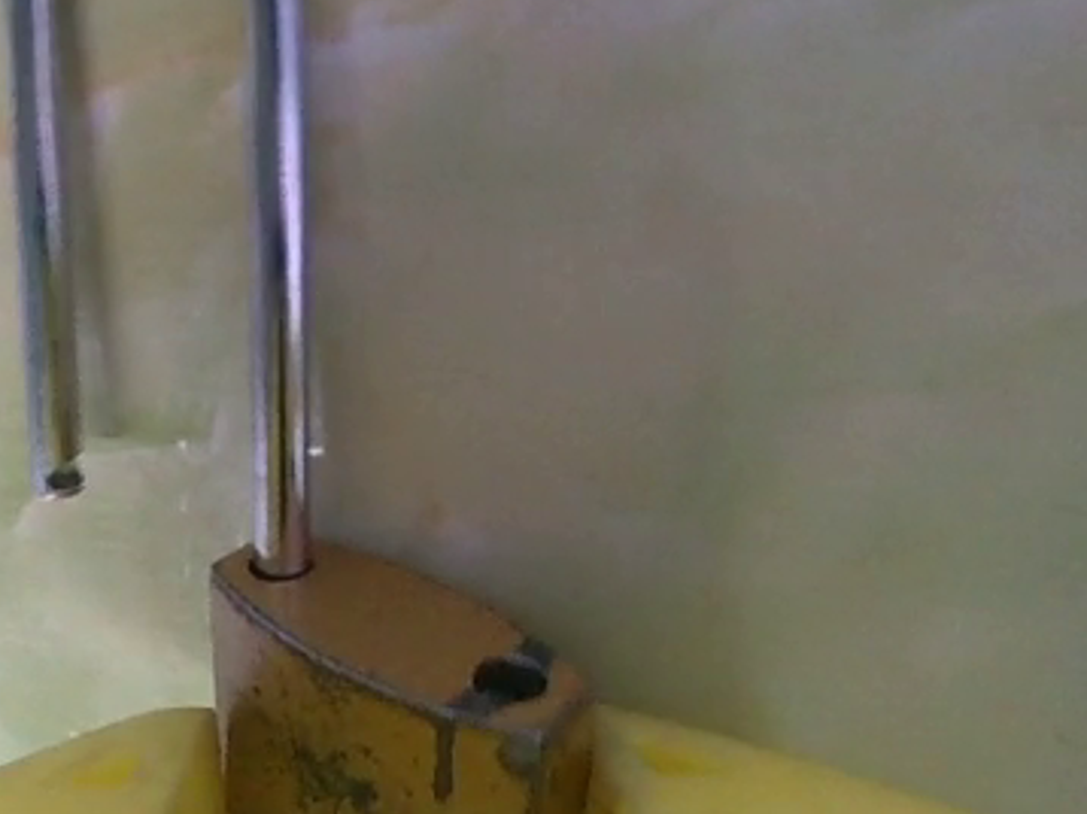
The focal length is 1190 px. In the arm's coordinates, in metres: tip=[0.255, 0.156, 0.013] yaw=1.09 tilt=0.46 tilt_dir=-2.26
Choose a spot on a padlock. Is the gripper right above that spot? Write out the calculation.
Padlock: pixel (390, 763)
Spot straight below the gripper: (395, 756)
Offset right in the picture ≈ 0.005 m
Offset up in the picture ≈ 0.010 m
Picture right, in the arm's axes = (cos(yaw), sin(yaw)) = (cos(1.09), sin(1.09)) = (0.462, 0.887)
Picture up, in the arm's axes = (-sin(yaw), cos(yaw)) = (-0.887, 0.462)
Move = offset right · picture right + offset up · picture up = 0.005 · (0.462, 0.887) + 0.010 · (-0.887, 0.462) = (-0.007, 0.009) m
New position = tip + move = (0.255, 0.156) + (-0.007, 0.009) = (0.248, 0.165) m
Length of the move = √((-0.007)² + 0.009²) = 0.011 m
Lined up (within 0.02 m)? 0.011 < 0.02, so yes
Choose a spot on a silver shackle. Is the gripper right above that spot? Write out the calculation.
Silver shackle: pixel (280, 232)
Spot straight below the gripper: (395, 756)
Offset right in the picture ≈ -0.009 m
Offset up in the picture ≈ 0.041 m
Picture right, in the arm's axes = (cos(yaw), sin(yaw)) = (cos(1.09), sin(1.09)) = (0.462, 0.887)
Picture up, in the arm's axes = (-sin(yaw), cos(yaw)) = (-0.887, 0.462)
Move = offset right · picture right + offset up · picture up = -0.009 · (0.462, 0.887) + 0.041 · (-0.887, 0.462) = (-0.041, 0.011) m
New position = tip + move = (0.255, 0.156) + (-0.041, 0.011) = (0.214, 0.167) m
Length of the move = √((-0.041)² + 0.011²) = 0.042 m
Lined up (within 0.02 m)? 0.042 ≥ 0.02, so no
